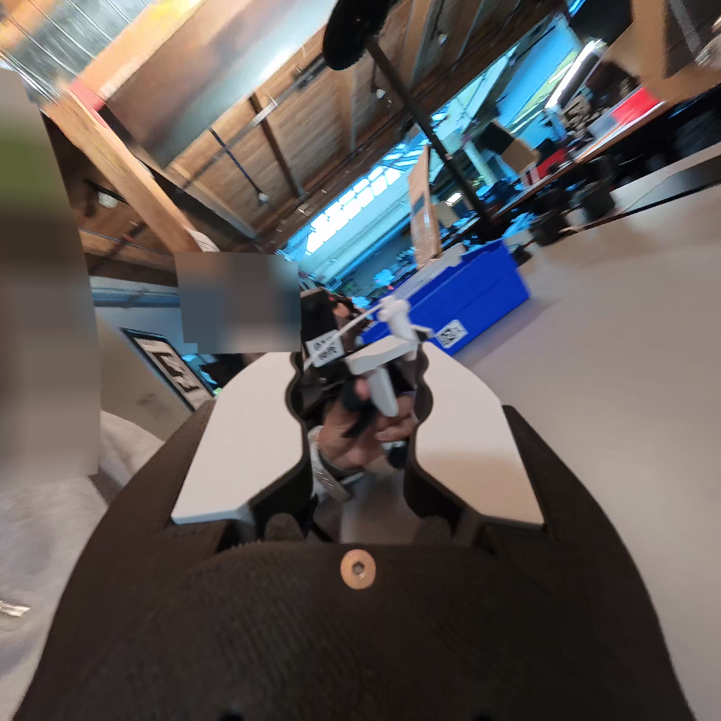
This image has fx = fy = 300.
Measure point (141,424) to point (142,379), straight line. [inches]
Best guess: 21.9 in.

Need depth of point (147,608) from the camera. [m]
Around 0.046 m.

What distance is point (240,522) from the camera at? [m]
I'd say 0.062 m.

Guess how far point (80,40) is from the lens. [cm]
Roughly 142.3 cm.

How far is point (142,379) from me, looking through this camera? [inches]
Estimated at 149.0 in.

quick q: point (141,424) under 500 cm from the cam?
Yes

